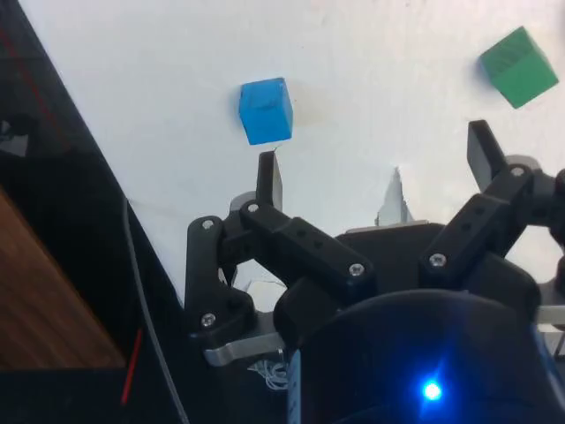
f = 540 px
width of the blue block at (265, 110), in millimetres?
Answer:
roughly 60mm
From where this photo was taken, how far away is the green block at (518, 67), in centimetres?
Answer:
roughly 51.7cm
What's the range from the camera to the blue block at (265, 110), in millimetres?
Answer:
roughly 568mm
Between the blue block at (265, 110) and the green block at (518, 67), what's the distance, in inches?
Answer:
roughly 9.9in
